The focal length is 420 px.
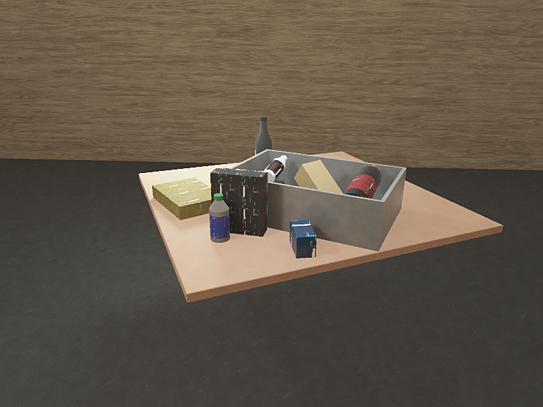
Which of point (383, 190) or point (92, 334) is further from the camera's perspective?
point (92, 334)

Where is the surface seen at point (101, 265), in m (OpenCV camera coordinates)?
(-1.108, 0.405, 2.740)

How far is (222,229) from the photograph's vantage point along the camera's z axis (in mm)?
1377

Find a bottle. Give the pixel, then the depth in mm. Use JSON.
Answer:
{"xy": [275, 167], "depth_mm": 1666}

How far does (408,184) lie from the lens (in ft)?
6.38

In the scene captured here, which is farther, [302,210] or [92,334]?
[92,334]

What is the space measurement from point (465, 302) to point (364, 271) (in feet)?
1.97

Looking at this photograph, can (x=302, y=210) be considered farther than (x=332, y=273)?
No

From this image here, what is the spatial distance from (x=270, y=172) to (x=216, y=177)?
30.4 centimetres

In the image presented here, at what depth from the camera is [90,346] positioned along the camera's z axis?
2036 mm

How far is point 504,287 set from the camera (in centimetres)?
253.7

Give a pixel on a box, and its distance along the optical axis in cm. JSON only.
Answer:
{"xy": [243, 199], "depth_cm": 140.0}

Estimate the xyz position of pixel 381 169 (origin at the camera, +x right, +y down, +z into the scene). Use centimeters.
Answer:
(43.0, -13.2, 164.9)

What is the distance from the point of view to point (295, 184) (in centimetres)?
184.0

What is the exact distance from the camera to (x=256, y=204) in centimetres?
139.5

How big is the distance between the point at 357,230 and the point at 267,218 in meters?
0.32

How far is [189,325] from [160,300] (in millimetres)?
297

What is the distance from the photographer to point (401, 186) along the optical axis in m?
1.57

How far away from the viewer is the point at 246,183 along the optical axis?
1.38 metres
